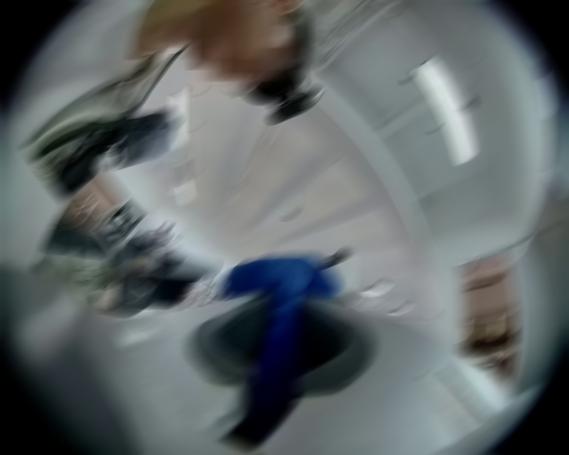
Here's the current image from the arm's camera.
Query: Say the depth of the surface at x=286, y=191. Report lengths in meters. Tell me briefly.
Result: That's 3.22 m.
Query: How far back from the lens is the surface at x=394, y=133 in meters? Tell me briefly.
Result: Approximately 1.48 m.
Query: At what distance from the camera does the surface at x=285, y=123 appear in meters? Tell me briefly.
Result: Roughly 1.99 m.
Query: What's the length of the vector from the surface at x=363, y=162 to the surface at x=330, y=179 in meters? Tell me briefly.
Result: About 1.88 m, straight-line.
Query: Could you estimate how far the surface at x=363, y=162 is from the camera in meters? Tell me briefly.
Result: Maybe 0.77 m.
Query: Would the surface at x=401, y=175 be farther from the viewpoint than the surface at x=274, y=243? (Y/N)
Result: N.
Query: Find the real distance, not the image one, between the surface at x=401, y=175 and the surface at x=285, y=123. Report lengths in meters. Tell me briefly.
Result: I get 2.25 m.
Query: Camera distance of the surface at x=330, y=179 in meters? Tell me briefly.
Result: Around 2.54 m.
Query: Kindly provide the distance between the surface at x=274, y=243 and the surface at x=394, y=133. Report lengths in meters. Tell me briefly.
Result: I'd say 4.92 m.
